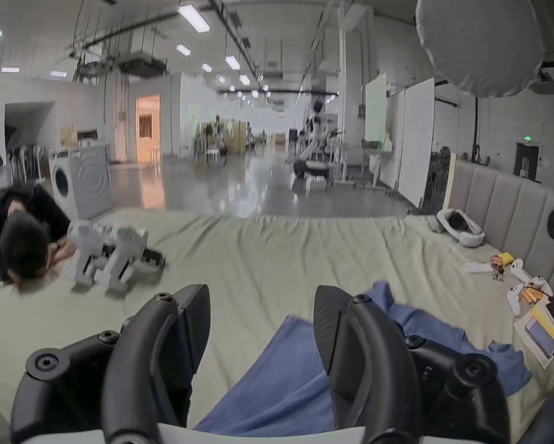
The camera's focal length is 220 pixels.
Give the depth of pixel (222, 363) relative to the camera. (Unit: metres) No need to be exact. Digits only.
0.4

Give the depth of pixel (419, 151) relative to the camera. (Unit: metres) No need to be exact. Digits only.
2.5

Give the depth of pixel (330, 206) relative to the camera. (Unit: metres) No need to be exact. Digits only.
2.8

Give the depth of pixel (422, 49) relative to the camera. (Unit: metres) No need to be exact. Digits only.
4.2

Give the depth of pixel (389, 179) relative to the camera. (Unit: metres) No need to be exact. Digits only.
3.6

